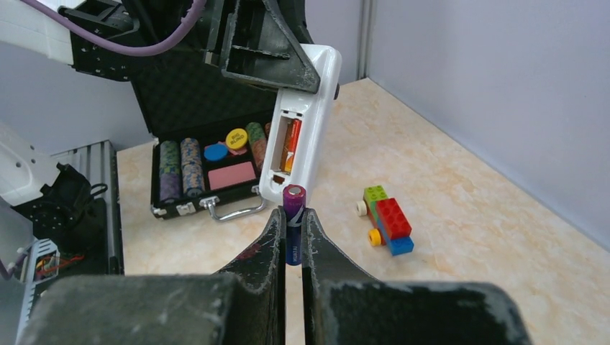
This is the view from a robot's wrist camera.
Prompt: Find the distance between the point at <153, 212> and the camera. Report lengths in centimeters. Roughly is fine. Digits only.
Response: 54

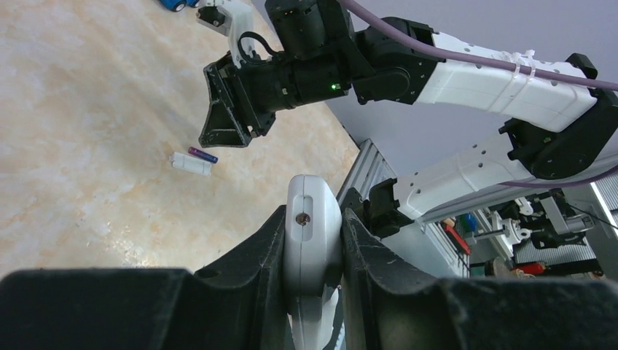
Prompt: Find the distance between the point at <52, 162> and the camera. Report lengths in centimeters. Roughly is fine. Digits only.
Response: 33

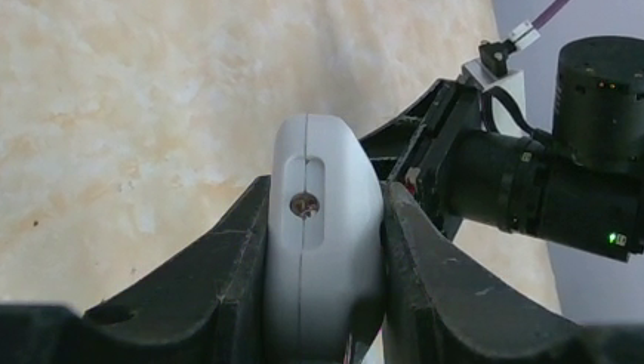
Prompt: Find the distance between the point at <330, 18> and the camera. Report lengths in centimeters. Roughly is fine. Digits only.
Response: 51

